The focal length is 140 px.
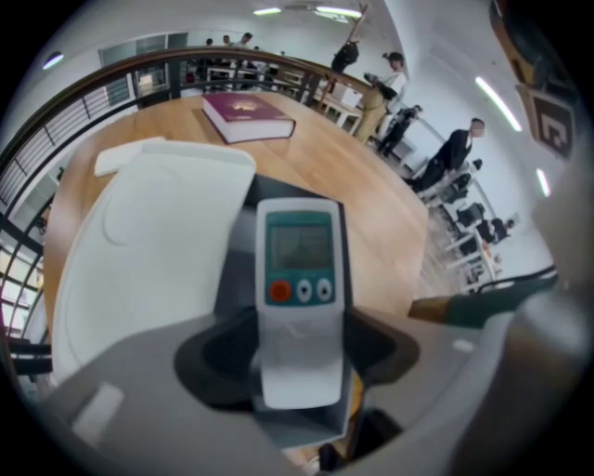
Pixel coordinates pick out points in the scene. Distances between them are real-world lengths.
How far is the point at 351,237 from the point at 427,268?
6.597ft

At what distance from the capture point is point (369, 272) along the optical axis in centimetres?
20.5

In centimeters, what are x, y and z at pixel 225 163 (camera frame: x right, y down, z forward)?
(-6.8, -7.1, 11.4)

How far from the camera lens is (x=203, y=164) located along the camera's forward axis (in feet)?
0.35

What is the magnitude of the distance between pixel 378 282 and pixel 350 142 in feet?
1.58

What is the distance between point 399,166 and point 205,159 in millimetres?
4101

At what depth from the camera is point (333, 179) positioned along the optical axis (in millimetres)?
279

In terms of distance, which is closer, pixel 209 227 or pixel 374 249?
pixel 209 227

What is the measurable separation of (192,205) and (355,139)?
2.042 ft

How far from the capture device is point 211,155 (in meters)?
0.11

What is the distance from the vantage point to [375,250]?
0.23 m

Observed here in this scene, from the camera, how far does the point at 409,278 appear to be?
0.23 m

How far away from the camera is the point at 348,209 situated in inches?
9.93

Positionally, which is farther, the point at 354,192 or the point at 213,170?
the point at 354,192

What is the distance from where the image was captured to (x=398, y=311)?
7.53 inches

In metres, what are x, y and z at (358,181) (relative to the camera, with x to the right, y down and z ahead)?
(0.151, -0.140, 0.315)
